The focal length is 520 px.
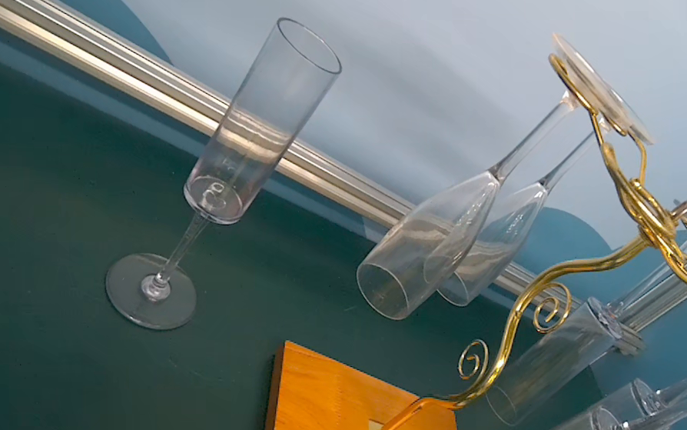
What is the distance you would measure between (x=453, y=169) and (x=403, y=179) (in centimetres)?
6.4

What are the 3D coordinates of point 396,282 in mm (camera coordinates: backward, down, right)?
(-370, 47, 41)

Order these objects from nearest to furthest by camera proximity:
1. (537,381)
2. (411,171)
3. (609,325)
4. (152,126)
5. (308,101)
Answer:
(308,101) < (609,325) < (537,381) < (152,126) < (411,171)

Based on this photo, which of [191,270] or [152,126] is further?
[152,126]

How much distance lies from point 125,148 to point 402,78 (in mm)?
275

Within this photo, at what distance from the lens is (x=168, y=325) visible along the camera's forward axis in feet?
1.416

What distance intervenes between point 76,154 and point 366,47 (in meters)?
0.273

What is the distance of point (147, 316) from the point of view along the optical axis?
0.426m

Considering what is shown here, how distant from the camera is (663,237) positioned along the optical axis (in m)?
0.286

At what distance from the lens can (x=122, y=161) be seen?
0.519 m

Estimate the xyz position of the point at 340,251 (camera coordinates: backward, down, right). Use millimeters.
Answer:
(-620, 44, 1)

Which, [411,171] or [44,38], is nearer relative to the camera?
[44,38]

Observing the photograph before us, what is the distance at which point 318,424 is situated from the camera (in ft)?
1.411

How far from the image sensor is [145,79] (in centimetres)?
52.5

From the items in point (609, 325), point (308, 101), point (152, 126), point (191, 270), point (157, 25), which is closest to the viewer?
point (308, 101)

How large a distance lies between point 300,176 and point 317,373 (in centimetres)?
21.7

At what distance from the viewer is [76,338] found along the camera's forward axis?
0.392 m

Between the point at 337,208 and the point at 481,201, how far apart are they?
32.7 cm

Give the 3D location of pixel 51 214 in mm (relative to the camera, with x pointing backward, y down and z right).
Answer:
(-444, 2, -214)

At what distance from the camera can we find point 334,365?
0.482 metres

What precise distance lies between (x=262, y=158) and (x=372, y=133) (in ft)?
0.870

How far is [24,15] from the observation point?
489mm

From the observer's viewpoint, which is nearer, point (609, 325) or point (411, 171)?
point (609, 325)
